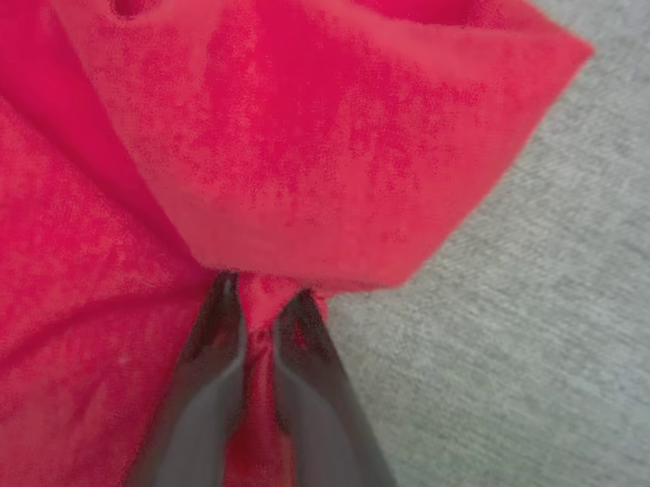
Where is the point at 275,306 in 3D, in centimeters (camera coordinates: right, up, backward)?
(-0.9, -1.1, -9.0)

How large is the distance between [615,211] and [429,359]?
0.04m

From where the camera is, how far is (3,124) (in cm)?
9.3

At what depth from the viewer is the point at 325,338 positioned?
85mm

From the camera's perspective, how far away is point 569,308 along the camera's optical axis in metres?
0.11

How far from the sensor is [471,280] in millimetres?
105

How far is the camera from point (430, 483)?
0.11 metres

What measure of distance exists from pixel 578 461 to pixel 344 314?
0.06m

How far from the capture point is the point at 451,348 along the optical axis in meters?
0.11

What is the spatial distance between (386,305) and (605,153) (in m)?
0.05

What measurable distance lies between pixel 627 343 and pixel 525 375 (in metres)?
0.02

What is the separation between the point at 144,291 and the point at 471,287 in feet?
0.21

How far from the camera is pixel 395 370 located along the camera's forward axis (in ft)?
0.35

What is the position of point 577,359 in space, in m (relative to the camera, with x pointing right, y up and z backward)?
(0.048, -0.022, -0.108)

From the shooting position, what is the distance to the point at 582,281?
4.19 inches

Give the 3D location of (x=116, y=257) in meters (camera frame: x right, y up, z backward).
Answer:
(-0.041, -0.003, -0.097)

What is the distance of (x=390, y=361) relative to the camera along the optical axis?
0.349ft

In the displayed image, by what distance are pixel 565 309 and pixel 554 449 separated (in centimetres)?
2.8
